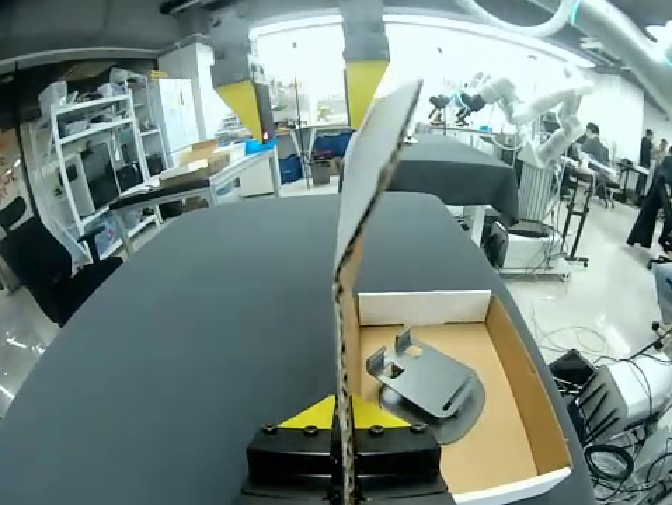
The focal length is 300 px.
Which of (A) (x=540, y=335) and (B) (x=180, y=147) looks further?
(B) (x=180, y=147)

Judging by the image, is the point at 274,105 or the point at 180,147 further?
the point at 274,105

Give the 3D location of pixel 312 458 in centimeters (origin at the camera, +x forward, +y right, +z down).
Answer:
(6.3, -0.7, 5.3)

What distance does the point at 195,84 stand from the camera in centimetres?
354.6

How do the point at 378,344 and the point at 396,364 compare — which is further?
the point at 378,344

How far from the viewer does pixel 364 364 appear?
0.854 feet

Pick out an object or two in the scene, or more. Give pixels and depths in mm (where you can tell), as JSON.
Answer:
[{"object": "lid", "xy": [371, 157]}, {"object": "grey stand", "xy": [428, 375], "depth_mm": 227}]

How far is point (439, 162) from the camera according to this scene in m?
1.095

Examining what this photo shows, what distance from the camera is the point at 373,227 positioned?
53.8cm

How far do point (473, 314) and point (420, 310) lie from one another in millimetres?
62

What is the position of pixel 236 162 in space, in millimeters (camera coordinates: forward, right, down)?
(1598, -572, -539)

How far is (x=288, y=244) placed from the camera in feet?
1.651

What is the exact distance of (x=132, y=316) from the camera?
358 mm

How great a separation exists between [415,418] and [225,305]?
273 mm

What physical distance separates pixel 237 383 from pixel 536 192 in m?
2.000

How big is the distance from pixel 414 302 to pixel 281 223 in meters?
0.377

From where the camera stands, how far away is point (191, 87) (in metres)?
3.518

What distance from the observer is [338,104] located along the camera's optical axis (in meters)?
4.166
